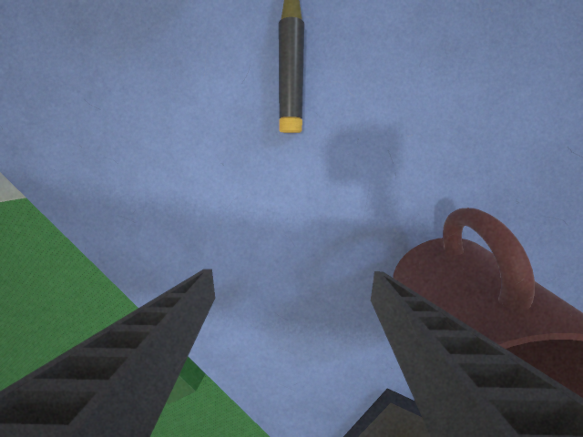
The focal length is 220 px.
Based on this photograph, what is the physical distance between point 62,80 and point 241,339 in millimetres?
278

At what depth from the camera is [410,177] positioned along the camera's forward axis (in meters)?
0.155

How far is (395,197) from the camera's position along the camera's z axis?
0.160 meters

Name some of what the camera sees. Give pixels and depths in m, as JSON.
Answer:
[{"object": "marker", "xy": [291, 67], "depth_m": 0.132}, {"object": "mug", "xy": [481, 300], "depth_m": 0.104}]

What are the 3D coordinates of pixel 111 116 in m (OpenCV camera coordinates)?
(-0.146, -0.083, 0.177)

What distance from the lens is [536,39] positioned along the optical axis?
0.400ft

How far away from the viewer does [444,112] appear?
0.457ft

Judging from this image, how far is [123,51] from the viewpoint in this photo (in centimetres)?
16.0

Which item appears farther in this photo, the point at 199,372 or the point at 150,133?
the point at 199,372

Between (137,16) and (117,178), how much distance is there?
12.3cm

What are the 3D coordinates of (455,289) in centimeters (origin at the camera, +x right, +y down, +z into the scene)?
(8.8, 3.8, 11.7)

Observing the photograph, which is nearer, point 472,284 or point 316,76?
point 472,284

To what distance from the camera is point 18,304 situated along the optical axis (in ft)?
5.930

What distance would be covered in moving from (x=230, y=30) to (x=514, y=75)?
0.177 meters

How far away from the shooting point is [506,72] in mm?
128

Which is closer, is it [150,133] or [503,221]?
[503,221]

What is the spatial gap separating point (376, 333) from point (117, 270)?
269 millimetres

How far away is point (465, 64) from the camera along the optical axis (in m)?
0.130
